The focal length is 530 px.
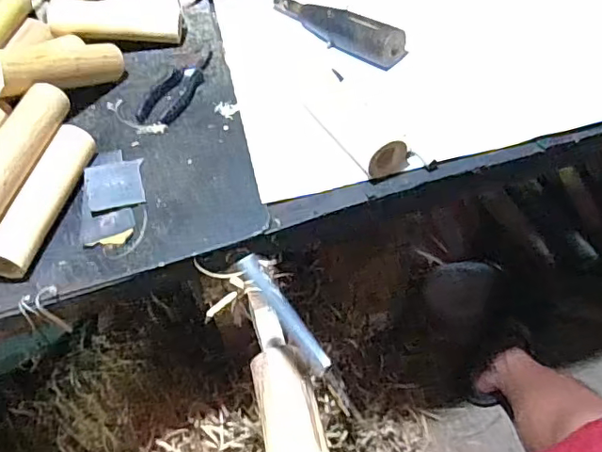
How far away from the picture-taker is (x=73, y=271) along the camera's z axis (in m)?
0.539

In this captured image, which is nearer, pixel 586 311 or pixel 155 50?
pixel 155 50

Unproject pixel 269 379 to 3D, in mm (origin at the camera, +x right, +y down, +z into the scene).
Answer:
(-27, 130, 465)

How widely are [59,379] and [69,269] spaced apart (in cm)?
48.0

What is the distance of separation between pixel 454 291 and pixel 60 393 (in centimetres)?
76.4

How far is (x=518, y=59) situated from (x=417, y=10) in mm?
185

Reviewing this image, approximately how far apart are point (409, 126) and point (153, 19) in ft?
1.497

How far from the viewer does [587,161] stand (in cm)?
110.6

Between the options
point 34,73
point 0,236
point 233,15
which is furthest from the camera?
point 233,15

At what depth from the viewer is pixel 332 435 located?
797 millimetres

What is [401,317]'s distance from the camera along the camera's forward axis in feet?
3.475

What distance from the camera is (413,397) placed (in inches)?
39.21

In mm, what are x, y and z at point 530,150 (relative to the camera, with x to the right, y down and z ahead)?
(251, -84, 580)

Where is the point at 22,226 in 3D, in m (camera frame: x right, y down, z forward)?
(-0.286, -0.001, 0.536)

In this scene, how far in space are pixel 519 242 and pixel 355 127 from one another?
443 millimetres

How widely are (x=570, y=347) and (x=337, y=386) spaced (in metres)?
0.537

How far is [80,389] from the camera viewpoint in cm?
90.6

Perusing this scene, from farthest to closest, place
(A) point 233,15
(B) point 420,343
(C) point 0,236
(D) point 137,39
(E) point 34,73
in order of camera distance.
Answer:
(B) point 420,343 → (A) point 233,15 → (D) point 137,39 → (E) point 34,73 → (C) point 0,236

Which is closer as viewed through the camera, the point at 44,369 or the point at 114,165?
the point at 114,165

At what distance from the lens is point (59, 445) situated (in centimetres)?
90.9

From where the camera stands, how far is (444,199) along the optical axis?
111.9 centimetres

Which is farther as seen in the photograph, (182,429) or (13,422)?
(13,422)

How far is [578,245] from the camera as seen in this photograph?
3.620 feet
